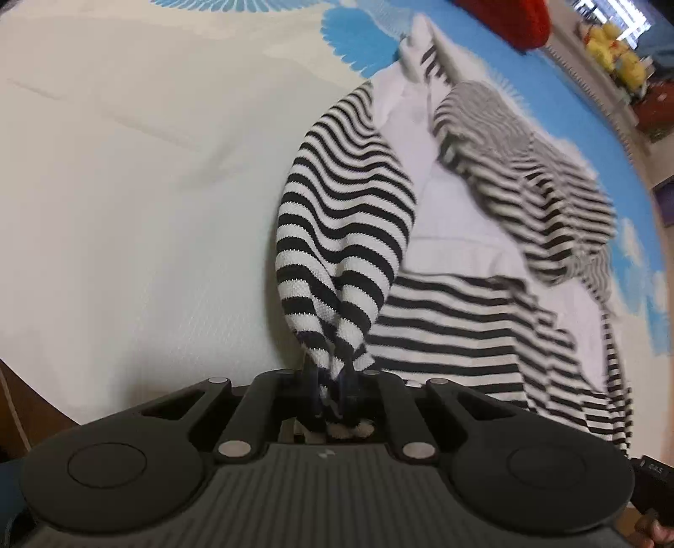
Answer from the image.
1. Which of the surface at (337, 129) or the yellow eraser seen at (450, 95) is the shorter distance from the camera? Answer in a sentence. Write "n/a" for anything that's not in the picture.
n/a
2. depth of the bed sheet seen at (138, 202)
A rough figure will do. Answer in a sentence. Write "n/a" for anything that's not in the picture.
In camera coordinates, the bed sheet seen at (138, 202) has a depth of 0.18 meters.
